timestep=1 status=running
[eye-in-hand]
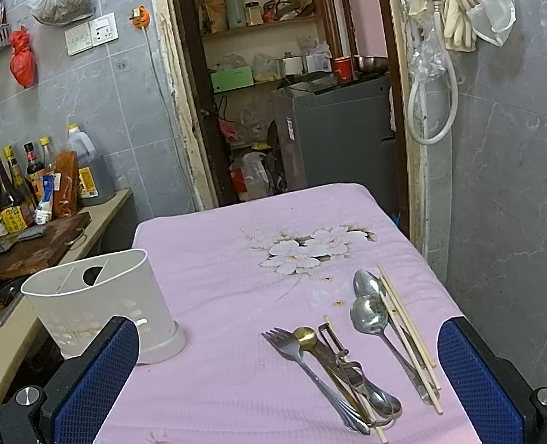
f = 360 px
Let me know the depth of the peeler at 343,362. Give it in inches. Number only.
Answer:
13.6
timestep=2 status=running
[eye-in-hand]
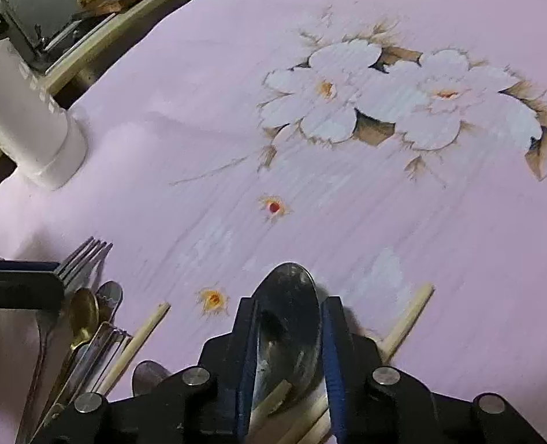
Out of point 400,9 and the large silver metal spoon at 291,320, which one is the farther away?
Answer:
point 400,9
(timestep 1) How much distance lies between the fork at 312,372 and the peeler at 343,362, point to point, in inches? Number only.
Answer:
1.3
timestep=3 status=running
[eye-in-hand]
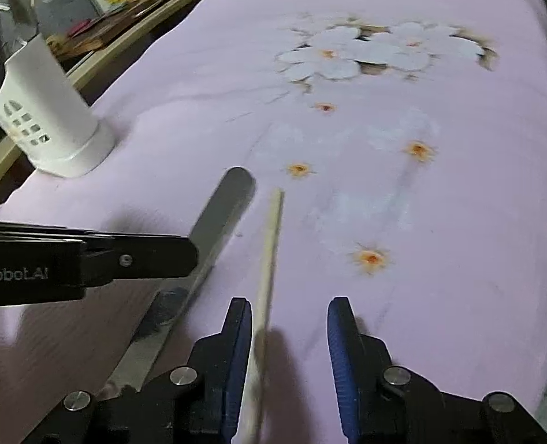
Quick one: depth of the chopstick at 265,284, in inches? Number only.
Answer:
6.1
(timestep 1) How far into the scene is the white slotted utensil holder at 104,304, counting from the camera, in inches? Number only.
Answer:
14.0
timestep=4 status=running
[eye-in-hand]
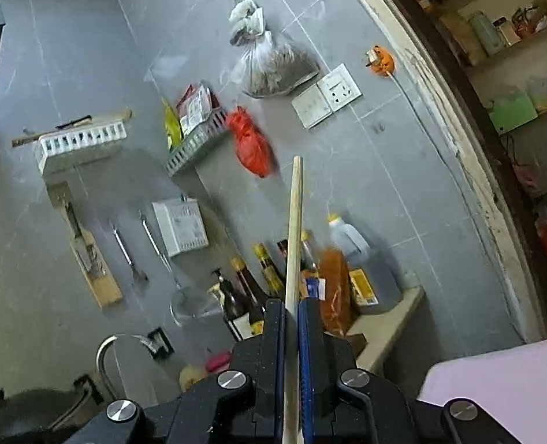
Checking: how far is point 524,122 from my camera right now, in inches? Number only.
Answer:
54.5
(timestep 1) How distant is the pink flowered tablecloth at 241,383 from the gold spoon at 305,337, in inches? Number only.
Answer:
3.5
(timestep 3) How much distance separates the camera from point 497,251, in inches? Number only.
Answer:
5.0
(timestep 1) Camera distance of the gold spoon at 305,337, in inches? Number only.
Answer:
15.0
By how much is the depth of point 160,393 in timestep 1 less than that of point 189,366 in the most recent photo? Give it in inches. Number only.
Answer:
21.1
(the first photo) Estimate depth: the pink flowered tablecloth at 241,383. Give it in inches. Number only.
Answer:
13.6
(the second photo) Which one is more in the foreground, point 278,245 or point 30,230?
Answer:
point 278,245
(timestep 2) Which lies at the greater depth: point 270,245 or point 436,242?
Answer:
point 270,245
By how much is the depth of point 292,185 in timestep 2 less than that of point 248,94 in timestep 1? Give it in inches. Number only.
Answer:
78.4
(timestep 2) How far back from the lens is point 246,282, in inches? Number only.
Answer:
5.8
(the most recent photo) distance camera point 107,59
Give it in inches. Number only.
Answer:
41.8
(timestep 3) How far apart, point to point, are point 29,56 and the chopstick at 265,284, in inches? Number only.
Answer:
10.2
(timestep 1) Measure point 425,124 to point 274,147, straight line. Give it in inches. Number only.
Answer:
42.5
